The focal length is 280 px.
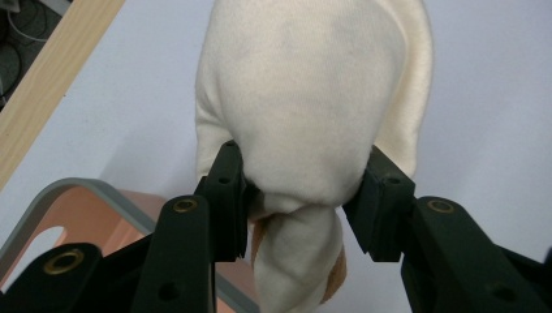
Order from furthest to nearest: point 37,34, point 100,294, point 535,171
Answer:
point 37,34 > point 535,171 > point 100,294

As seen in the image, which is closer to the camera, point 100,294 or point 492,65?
point 100,294

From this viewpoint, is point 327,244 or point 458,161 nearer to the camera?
point 327,244

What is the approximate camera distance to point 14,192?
303 millimetres

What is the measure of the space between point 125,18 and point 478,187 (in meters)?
0.376

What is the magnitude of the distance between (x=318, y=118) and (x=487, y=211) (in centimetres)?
20.2

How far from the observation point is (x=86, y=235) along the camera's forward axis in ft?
0.777

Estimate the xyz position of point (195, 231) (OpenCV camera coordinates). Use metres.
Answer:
(-0.018, 0.017, 0.063)

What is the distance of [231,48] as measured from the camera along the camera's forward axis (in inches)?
3.33

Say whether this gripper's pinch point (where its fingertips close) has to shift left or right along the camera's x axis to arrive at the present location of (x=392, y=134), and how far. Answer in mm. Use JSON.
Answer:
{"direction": "right", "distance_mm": 34}

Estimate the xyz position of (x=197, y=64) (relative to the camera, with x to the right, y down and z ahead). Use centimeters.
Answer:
(-7.7, -9.1, 28.0)

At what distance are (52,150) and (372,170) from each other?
34.5 centimetres

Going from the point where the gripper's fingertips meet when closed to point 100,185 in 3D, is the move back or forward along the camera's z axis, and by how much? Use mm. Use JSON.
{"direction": "forward", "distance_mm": 71}

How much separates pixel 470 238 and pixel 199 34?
290 millimetres

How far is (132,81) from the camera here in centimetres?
29.4

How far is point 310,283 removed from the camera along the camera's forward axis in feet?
0.300

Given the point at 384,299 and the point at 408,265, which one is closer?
the point at 408,265

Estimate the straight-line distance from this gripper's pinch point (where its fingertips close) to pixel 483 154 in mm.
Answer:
181

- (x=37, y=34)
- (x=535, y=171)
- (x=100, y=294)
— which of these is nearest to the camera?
(x=100, y=294)

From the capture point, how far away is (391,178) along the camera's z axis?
0.262 feet

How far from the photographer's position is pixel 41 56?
35.3 cm

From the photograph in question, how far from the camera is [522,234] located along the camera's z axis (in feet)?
0.659

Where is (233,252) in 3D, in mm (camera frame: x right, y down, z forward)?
(-12, 27, 80)

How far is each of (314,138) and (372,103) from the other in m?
0.022

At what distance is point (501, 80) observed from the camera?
22.0 centimetres

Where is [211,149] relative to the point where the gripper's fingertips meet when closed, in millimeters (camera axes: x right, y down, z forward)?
(-36, -9, 1)

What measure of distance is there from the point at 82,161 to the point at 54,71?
140 mm
